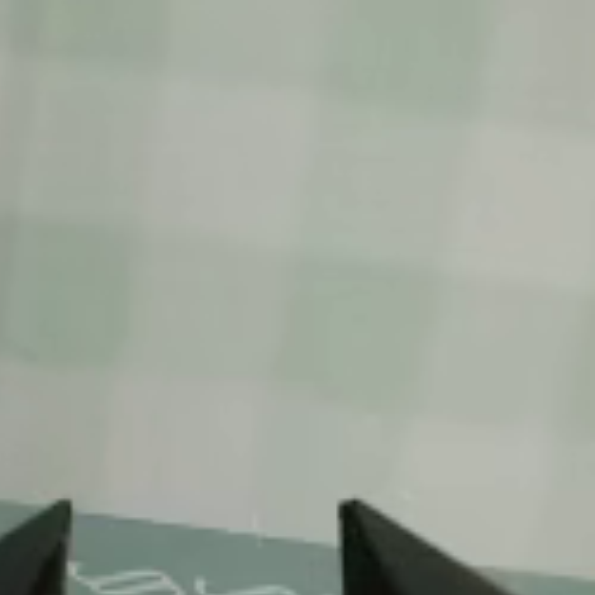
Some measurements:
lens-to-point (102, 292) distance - 29.2cm
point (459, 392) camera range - 30.7cm
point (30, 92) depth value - 28.1cm
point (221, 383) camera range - 30.0cm
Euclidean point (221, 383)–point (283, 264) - 3.7cm
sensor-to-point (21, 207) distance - 28.6cm
